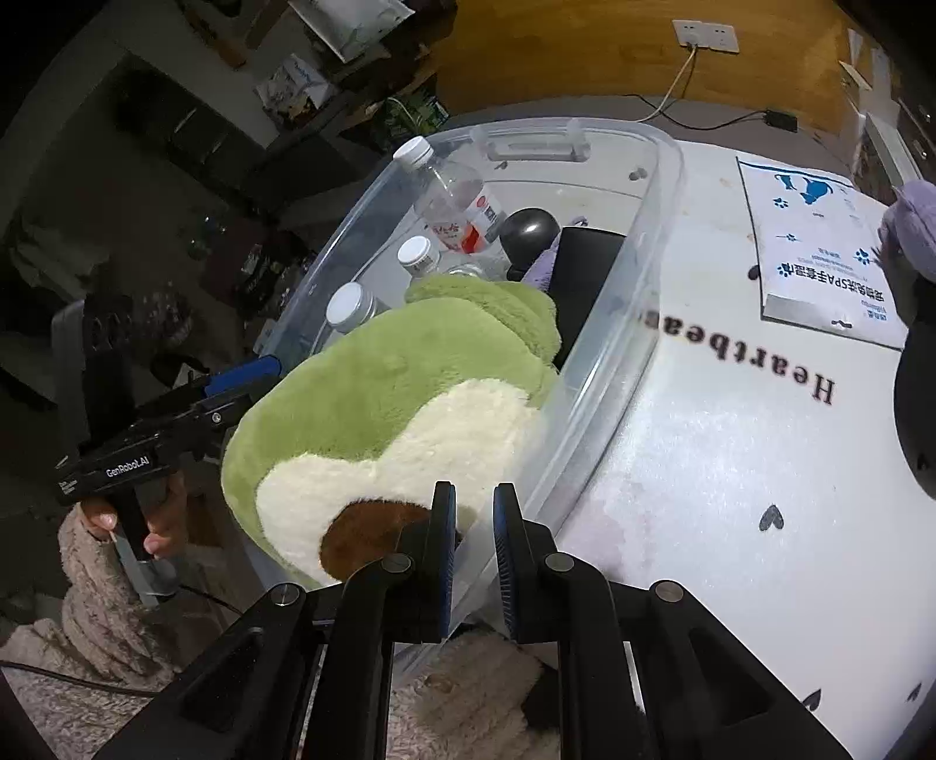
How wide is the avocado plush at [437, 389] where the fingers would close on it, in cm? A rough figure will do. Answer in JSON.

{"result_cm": 10}

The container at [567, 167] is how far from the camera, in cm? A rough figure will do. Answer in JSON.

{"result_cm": 22}

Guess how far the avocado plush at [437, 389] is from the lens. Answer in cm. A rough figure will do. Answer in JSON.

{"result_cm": 15}

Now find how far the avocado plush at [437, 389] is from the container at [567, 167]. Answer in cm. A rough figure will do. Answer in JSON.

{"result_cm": 21}

